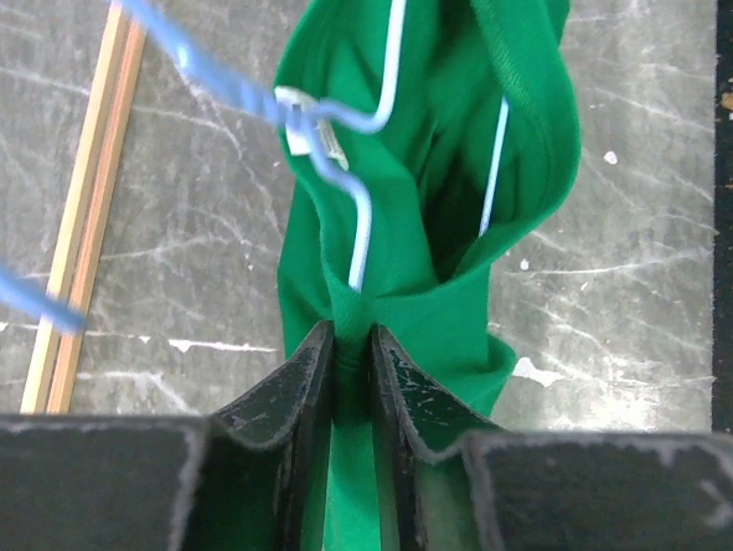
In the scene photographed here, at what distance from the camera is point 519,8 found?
18.7 centimetres

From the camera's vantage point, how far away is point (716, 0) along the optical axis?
380 mm

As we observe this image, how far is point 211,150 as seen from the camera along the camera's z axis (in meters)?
0.44

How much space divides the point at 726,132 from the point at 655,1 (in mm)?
118

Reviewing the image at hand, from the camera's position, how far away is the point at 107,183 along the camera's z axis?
17.31 inches

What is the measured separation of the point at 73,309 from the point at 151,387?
9.9 centimetres

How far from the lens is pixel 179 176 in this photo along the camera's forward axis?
44.2 cm

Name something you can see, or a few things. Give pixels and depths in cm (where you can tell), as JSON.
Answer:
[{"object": "t-shirt", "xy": [442, 159], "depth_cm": 25.9}, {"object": "hanger", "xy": [362, 227]}]

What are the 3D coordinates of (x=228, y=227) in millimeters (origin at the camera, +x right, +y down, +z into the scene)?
(-122, -42, 428)

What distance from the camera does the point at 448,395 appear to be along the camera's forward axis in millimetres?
92

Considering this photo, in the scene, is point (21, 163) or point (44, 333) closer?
point (44, 333)

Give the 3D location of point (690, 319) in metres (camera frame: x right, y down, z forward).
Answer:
(0.238, 0.032, 0.357)

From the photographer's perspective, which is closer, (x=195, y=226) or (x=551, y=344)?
(x=551, y=344)

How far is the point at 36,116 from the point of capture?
1.565 feet

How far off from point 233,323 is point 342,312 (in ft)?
0.98

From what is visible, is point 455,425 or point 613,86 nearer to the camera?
point 455,425

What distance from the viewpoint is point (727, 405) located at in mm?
352

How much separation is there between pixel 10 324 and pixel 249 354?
0.813 ft
